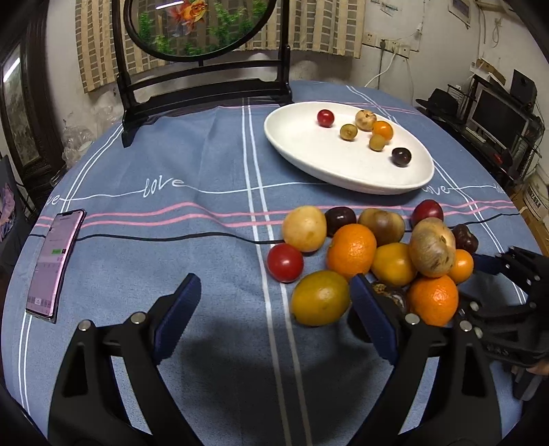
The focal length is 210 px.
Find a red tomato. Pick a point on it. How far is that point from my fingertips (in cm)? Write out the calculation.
Where the fingertips would meet: pixel (273, 272), depth ≈ 13.1 cm
Red tomato: pixel (284, 260), depth ≈ 14.9 cm
Ahead = object depth − fingertip depth = 14.9 − 13.1 = 1.8 cm
Right of the fingertips ≈ 0.8 cm
Down from the fingertips ≈ -0.4 cm
Straight-line distance = √(ahead² + right² + down²) = √(1.8² + 0.8² + (-0.4)²) = 2.0 cm
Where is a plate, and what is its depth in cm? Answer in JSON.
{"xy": [315, 149], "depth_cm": 28.1}
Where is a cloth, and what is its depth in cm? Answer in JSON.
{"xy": [246, 375], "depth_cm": 11.0}
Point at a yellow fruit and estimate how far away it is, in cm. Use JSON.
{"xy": [393, 267], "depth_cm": 13.9}
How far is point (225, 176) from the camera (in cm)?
24.7
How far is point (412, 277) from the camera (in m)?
0.13
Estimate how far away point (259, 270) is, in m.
0.16
